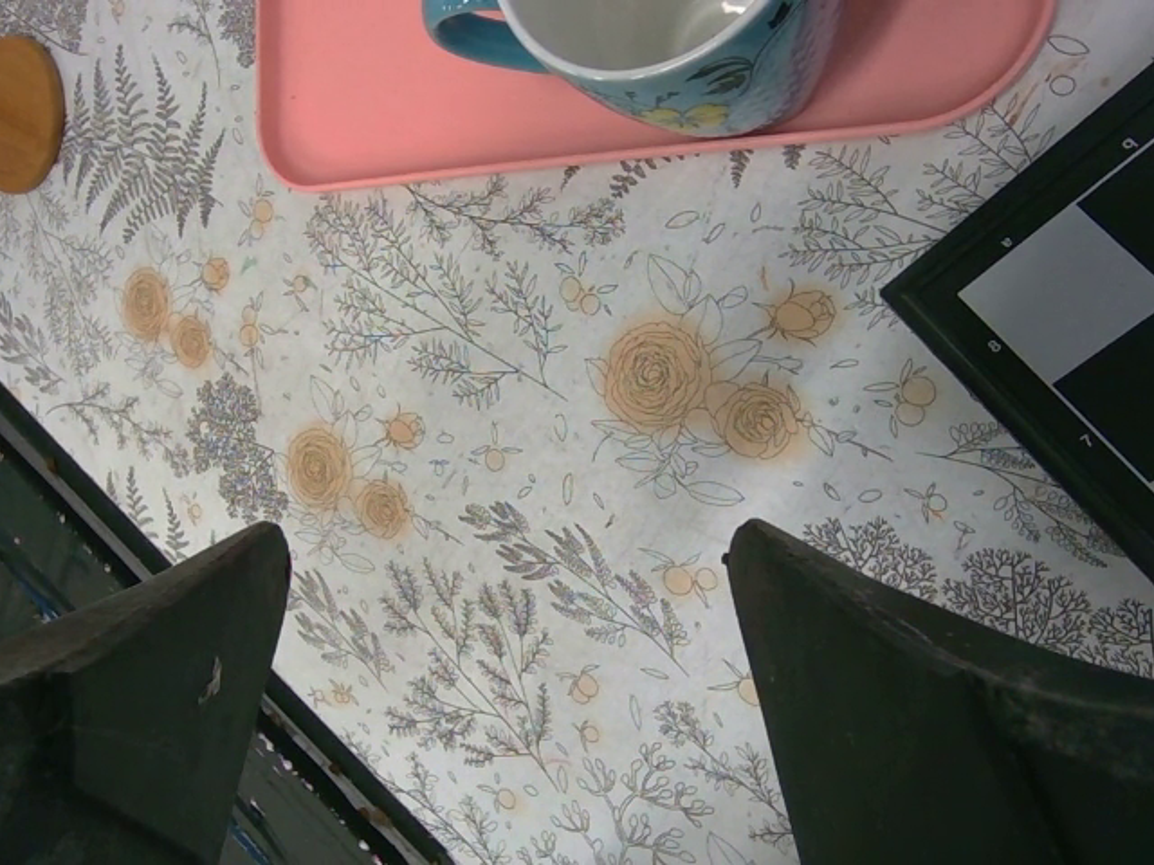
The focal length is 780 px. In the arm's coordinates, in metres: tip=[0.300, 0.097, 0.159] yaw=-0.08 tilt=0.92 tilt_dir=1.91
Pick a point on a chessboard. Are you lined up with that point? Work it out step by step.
Chessboard: at (1086, 301)
Going straight down, the gripper lands at: (714, 468)
Gap right in the image ≈ 0.108 m
Gap up in the image ≈ 0.053 m
Image right, in the arm's axes = (cos(yaw), sin(yaw)) = (cos(-0.08), sin(-0.08)) = (0.997, -0.080)
Image up, in the arm's axes = (-sin(yaw), cos(yaw)) = (0.080, 0.997)
Move = gap right × image right + gap up × image up = 0.108 × (0.997, -0.080) + 0.053 × (0.080, 0.997) = (0.112, 0.044) m
Target = tip + move = (0.300, 0.097) + (0.112, 0.044) = (0.412, 0.141) m
Length of the move = √(0.112² + 0.044²) = 0.120 m
Lined up (within 0.02 m)? 0.120 ≥ 0.02, so no
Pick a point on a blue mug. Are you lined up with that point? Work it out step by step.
Blue mug: at (704, 67)
Going straight down, the gripper lands at: (714, 468)
Gap right in the image ≈ 0.024 m
Gap up in the image ≈ 0.102 m
Image right, in the arm's axes = (cos(yaw), sin(yaw)) = (cos(-0.08), sin(-0.08)) = (0.997, -0.080)
Image up, in the arm's axes = (-sin(yaw), cos(yaw)) = (0.080, 0.997)
Move = gap right × image right + gap up × image up = 0.024 × (0.997, -0.080) + 0.102 × (0.080, 0.997) = (0.032, 0.100) m
Target = tip + move = (0.300, 0.097) + (0.032, 0.100) = (0.332, 0.197) m
Length of the move = √(0.032² + 0.100²) = 0.105 m
Lined up (within 0.02 m)? 0.105 ≥ 0.02, so no
